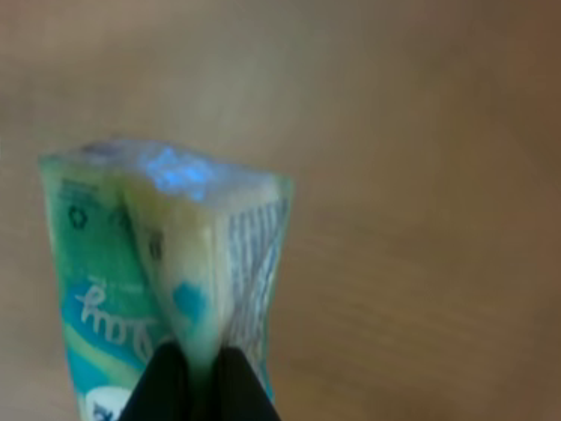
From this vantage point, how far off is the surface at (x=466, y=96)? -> roughly 29.6 cm
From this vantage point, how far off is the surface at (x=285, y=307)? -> roughly 28.8 cm
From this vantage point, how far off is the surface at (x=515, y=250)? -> roughly 32.5 cm
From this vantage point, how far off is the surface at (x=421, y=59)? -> roughly 28.4 cm
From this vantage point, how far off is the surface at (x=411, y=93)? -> roughly 28.6 cm
